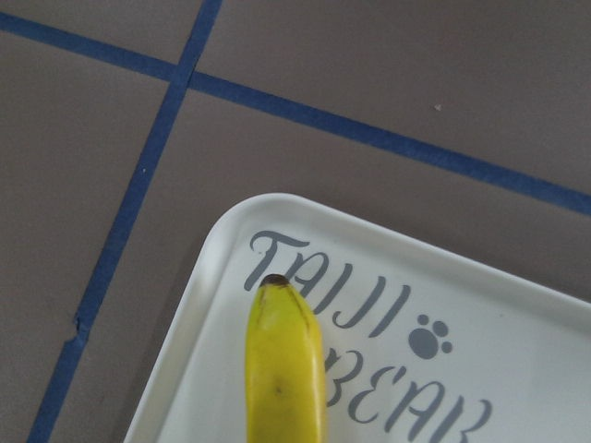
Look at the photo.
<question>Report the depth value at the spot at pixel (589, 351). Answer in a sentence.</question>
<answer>That's 19.1 centimetres.</answer>
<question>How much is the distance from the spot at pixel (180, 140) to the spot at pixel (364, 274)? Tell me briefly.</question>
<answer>About 11.2 centimetres.</answer>
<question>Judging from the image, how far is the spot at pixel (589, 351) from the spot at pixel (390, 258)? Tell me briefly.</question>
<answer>Somewhere around 9.7 centimetres.</answer>
